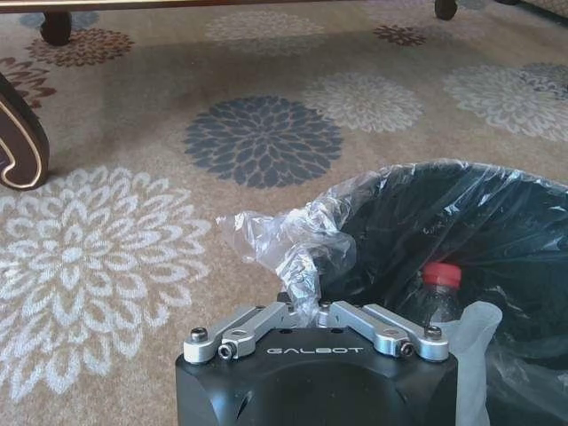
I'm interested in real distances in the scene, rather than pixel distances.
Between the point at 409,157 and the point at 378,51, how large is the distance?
615mm

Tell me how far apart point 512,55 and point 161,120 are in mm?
1281

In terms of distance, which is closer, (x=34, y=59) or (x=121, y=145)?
(x=121, y=145)

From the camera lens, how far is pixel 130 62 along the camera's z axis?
105.3 cm

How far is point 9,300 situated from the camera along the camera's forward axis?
0.515m

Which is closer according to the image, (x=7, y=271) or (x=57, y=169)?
(x=7, y=271)

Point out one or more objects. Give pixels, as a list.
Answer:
- bag (288, 244)
- clear bottle (435, 297)

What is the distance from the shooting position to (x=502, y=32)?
4.803 ft

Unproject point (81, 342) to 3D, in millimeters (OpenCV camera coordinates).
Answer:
(-284, 171, 481)

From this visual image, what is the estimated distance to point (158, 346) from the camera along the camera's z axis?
0.484 m

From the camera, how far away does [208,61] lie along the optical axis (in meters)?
1.090

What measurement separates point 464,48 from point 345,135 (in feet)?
2.677

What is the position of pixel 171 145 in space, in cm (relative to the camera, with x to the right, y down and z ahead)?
(-26.1, -16.6, 79.4)

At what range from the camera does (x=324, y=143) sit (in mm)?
836

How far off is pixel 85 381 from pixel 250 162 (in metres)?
0.495

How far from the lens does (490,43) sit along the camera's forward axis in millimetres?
1358

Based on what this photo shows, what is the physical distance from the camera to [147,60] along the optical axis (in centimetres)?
107.1

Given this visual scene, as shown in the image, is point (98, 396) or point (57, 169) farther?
point (57, 169)
